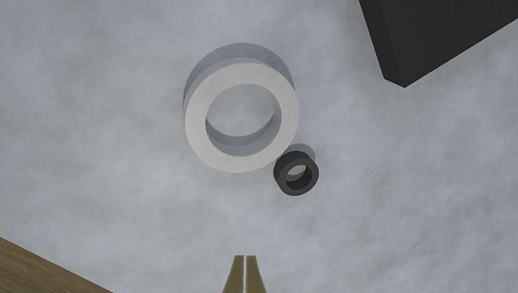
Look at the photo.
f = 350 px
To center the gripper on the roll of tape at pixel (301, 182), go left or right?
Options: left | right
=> right
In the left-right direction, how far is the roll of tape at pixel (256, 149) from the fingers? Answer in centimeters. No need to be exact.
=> right 1cm
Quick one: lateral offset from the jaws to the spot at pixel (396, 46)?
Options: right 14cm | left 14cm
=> right 14cm
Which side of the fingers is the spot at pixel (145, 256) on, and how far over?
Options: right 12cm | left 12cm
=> left 12cm
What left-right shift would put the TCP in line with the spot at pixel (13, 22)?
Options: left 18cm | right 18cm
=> left 18cm
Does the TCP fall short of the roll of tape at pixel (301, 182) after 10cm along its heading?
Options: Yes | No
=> Yes
